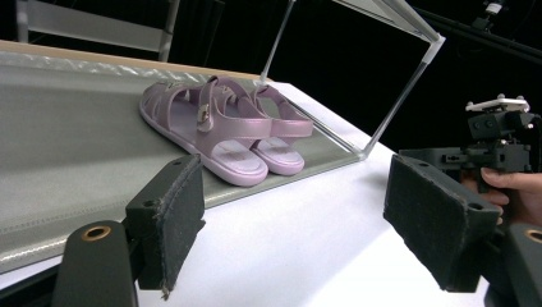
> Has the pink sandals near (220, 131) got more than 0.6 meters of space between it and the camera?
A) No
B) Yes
A) No
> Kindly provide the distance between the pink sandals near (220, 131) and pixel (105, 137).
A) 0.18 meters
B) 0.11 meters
B) 0.11 meters
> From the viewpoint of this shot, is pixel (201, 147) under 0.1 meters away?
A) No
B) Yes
A) No
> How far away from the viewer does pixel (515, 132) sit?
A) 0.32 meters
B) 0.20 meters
A) 0.32 meters
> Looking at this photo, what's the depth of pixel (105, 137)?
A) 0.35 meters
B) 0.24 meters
B) 0.24 meters
